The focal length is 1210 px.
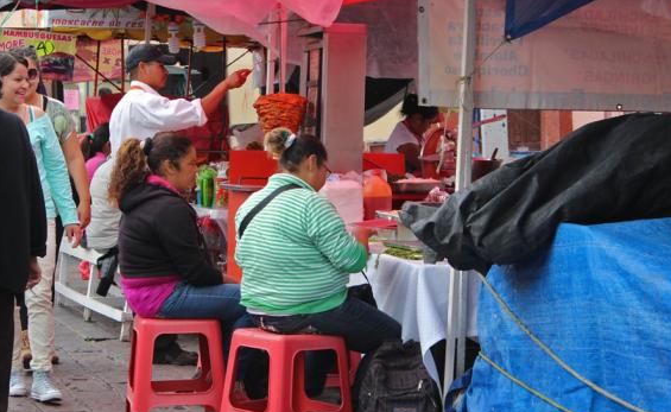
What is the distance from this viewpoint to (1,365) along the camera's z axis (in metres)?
5.18

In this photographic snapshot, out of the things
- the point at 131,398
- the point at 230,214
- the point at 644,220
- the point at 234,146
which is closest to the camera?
the point at 644,220

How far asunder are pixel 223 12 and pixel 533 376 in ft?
13.7

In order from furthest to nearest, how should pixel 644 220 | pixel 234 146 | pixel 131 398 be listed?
pixel 234 146
pixel 131 398
pixel 644 220

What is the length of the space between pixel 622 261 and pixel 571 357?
421 millimetres

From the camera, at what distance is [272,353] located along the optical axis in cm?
573

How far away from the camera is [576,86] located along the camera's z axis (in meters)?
5.65

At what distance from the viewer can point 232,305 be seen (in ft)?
20.8

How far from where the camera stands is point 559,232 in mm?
4317

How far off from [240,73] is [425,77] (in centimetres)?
321

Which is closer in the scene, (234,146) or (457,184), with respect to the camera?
(457,184)

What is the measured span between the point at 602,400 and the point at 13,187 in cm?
263

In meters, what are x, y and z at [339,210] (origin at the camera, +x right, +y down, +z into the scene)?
(0.02, 0.03, 6.71)

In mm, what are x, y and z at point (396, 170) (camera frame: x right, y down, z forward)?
(414, -244, 8310)

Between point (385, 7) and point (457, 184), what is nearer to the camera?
point (457, 184)

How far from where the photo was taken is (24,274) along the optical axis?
5.18 m

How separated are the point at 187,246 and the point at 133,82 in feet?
8.01

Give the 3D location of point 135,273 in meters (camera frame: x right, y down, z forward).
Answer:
(-1.04, 0.35, 6.34)

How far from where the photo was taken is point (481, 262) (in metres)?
4.76

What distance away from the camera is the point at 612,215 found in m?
4.35

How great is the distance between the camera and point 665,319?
12.9ft

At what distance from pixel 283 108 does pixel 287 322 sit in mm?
1915

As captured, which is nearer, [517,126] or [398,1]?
[398,1]
